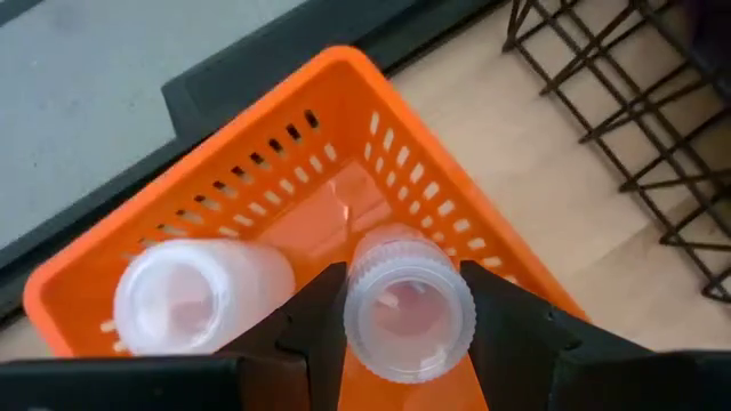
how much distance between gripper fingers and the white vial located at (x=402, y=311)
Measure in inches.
0.8 inches
